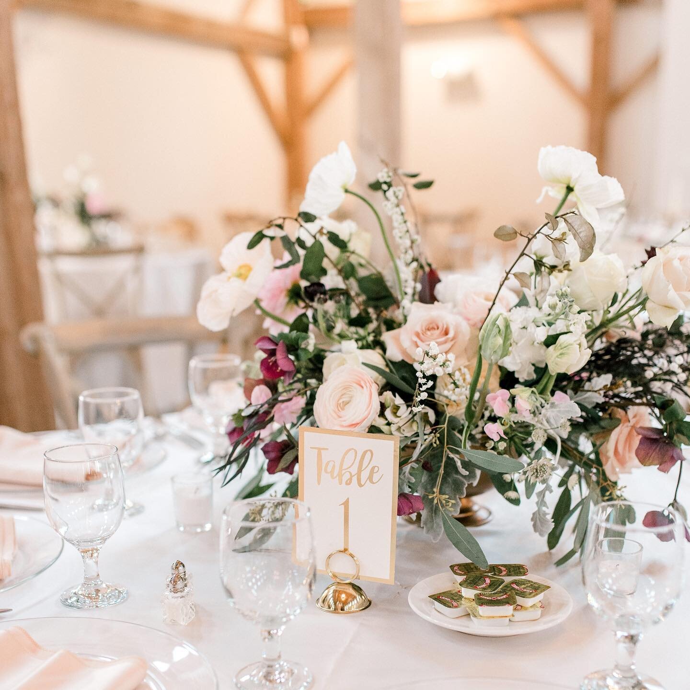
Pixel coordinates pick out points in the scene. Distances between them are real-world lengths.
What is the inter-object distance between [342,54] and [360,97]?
7.39 m

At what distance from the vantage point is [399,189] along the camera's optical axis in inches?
38.7

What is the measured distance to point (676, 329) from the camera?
942mm

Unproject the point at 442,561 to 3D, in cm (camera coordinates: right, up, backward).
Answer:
(12, -28, -98)

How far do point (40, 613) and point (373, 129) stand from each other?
176 centimetres

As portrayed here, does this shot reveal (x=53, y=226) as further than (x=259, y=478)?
Yes

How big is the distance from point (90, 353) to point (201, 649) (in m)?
1.37

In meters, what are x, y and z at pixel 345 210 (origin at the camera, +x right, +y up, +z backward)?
(0.00, 1.24, -7.05)

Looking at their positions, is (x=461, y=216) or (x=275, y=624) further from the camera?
(x=461, y=216)

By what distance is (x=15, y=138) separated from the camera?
2764 mm

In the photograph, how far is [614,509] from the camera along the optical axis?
713 mm

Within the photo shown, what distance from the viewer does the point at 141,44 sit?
7.13 m

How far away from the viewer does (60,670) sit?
67cm

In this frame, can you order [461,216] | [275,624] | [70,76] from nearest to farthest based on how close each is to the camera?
[275,624] < [70,76] < [461,216]

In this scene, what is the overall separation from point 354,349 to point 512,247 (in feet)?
15.8

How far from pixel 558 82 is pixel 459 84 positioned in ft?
3.59

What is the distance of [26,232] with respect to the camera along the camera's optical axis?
2.82 meters

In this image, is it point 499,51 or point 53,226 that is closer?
point 53,226

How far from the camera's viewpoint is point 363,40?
85.0 inches

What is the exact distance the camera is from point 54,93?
20.5 feet

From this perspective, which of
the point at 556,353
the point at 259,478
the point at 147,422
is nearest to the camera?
the point at 556,353

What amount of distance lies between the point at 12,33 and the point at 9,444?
211 cm

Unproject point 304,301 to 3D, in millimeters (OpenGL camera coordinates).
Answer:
(-56, 60, -1054)
